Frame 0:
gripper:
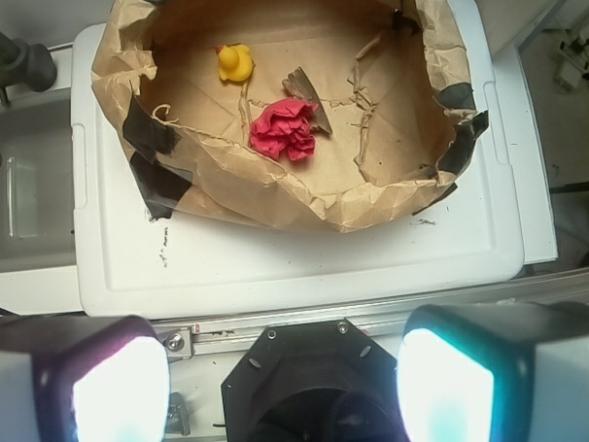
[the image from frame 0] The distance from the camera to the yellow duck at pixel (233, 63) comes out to 28.3 centimetres.
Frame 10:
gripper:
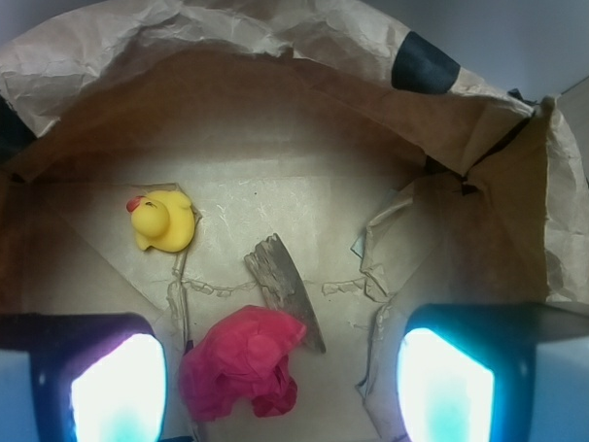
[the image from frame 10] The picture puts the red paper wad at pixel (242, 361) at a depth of 12.9 centimetres.
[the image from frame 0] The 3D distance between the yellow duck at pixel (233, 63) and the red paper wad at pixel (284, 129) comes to 8.7 centimetres.
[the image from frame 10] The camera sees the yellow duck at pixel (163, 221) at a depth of 15.8 centimetres.
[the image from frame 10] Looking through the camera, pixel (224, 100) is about 16.5 centimetres away.
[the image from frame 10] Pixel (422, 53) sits 9.1 centimetres from the camera.
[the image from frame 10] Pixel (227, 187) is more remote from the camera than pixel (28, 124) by 10.2 centimetres.
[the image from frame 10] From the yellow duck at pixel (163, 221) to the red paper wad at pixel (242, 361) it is 7.9 centimetres.
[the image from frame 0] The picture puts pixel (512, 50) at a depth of 30.6 centimetres.
